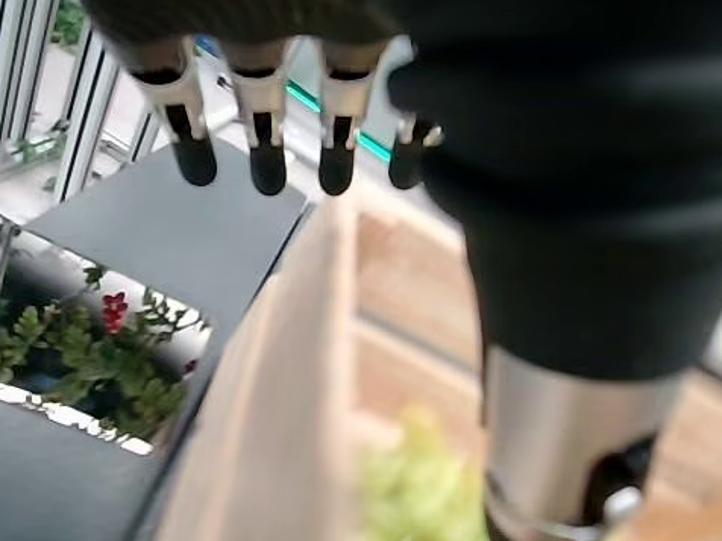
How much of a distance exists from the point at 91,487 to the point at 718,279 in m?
0.240

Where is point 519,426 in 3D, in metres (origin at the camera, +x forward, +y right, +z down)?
(0.077, 0.026, 0.026)

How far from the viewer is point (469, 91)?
56 millimetres

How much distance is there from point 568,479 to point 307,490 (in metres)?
0.045

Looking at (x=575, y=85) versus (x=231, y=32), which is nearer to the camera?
(x=575, y=85)

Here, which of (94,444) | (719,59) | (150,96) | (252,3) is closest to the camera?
(719,59)

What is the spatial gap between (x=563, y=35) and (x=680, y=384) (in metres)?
0.050

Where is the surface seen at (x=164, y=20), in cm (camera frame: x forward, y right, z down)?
(7.9, -3.1, -3.9)

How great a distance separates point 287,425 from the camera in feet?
0.348

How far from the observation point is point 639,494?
0.077 m

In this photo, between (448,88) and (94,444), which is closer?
(448,88)

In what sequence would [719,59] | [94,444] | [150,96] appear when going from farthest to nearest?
[94,444]
[150,96]
[719,59]

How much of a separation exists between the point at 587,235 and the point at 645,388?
28 millimetres

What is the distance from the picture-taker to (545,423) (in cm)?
7.3

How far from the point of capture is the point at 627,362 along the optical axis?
65 mm

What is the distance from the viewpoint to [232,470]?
11.9 cm

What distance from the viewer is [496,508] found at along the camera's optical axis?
8.9cm

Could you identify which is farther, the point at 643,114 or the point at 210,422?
the point at 210,422

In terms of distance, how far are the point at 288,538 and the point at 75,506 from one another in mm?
169

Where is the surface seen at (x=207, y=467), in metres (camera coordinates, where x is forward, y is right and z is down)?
(0.133, -0.046, 0.059)

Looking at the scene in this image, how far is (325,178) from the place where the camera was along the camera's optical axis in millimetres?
167

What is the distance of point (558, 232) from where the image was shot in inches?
2.21

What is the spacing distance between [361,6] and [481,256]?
1.47 inches
